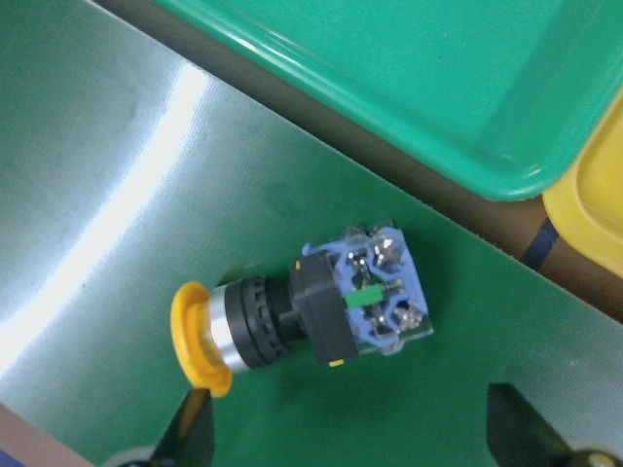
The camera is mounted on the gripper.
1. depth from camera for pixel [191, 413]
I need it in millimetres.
I'd estimate 129 millimetres.
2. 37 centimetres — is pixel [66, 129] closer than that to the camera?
yep
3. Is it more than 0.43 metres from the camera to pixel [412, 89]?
nope
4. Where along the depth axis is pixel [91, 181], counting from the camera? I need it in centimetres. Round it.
It's roughly 17 centimetres from the lens.
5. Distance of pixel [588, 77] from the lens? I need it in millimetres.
Approximately 190 millimetres.
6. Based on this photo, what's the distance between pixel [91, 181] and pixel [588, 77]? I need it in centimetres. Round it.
20 centimetres
